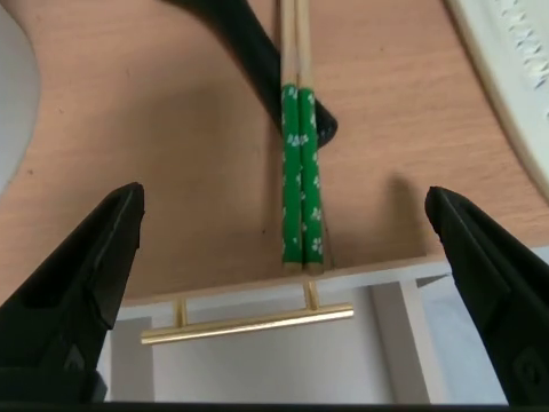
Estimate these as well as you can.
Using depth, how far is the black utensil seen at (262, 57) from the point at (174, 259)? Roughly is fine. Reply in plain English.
The distance is about 89 mm.

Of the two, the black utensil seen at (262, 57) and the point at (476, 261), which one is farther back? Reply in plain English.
The black utensil seen at (262, 57) is further away.

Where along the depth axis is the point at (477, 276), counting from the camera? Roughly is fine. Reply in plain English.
The point at (477, 276) sits about 96 mm away.

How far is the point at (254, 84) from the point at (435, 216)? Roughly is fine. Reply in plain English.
About 88 mm, straight-line.

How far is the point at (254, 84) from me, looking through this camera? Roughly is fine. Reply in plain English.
Around 156 mm.

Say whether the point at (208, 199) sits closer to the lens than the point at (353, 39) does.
Yes

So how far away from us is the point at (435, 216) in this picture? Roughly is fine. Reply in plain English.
Looks like 122 mm.

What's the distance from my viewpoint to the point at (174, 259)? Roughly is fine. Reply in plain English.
136 mm from the camera.

